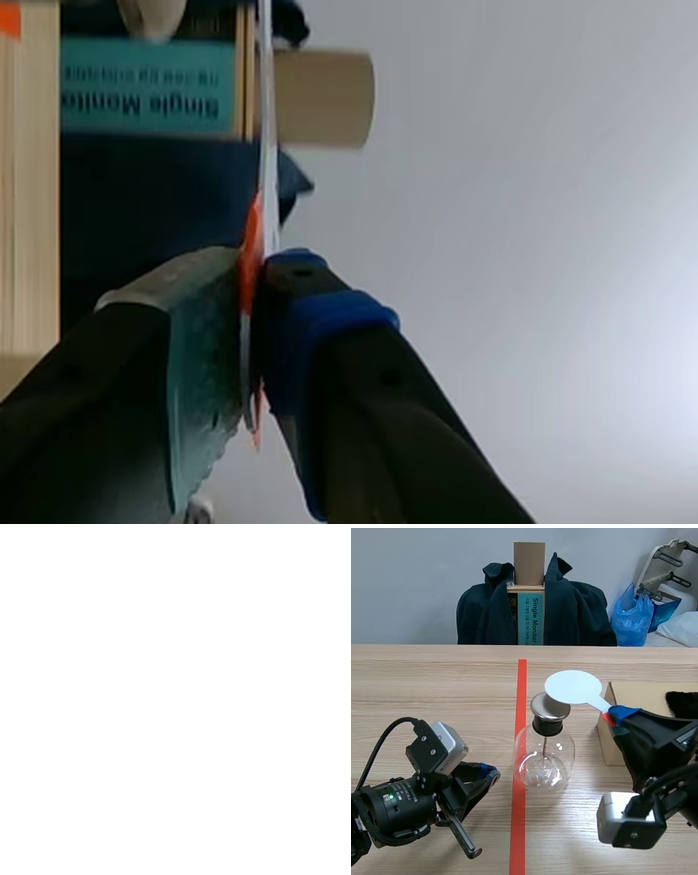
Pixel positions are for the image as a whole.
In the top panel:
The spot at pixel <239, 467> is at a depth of 202.9 cm.
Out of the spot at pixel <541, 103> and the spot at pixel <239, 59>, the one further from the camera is the spot at pixel <541, 103>.
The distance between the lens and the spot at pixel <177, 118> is 58.3 cm.
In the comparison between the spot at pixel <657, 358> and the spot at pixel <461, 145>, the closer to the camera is the spot at pixel <461, 145>.
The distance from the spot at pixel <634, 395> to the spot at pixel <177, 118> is 135.4 cm.
